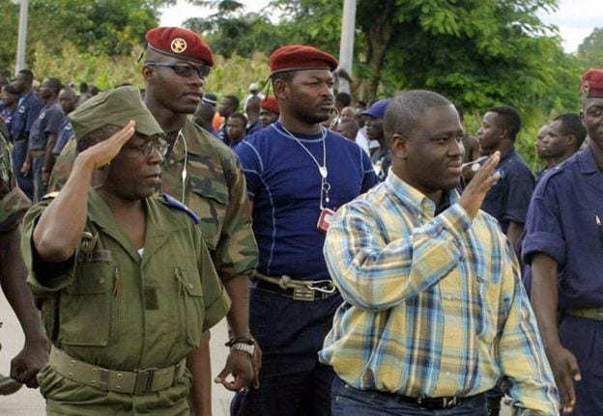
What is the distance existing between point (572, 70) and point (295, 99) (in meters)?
25.5

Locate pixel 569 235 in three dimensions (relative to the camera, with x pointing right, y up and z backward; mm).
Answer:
(1144, -115, -5113)

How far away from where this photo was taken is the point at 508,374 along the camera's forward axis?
12.8 feet

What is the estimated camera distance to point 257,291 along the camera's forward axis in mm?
5566

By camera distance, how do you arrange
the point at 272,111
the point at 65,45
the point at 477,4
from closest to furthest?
1. the point at 272,111
2. the point at 477,4
3. the point at 65,45

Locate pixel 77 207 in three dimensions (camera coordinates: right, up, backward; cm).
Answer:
(-68, 0, -364)

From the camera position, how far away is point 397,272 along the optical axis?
3.60m

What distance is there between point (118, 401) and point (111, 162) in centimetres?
77

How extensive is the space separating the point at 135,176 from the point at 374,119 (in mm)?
6579

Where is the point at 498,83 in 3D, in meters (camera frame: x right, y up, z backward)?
(4.08, 2.59, -24.88)

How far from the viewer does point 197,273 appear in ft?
13.5

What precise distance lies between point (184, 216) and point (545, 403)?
1380 mm

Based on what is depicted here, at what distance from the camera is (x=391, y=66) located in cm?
2539

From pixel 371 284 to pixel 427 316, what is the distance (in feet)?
0.81

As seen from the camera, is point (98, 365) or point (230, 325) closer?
point (98, 365)

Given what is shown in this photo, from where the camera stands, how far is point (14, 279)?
4.64m

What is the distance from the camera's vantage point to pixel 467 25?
2441 cm

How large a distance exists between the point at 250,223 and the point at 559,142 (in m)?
3.75

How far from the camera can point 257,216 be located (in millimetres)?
5605

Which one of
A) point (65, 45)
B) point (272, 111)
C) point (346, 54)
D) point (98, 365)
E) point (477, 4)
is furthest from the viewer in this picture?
point (65, 45)

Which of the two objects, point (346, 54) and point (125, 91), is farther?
point (346, 54)

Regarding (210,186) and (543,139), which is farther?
(543,139)

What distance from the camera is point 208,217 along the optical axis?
4969mm
